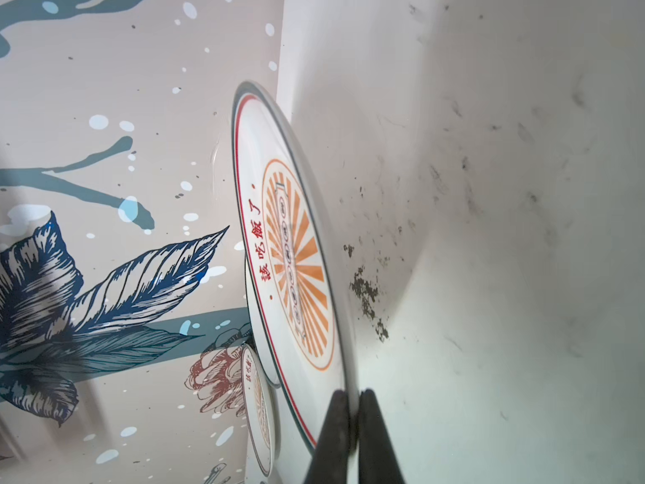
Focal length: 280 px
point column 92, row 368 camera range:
43.4 cm
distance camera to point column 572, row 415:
8.2 cm
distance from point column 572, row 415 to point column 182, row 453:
74.8 cm
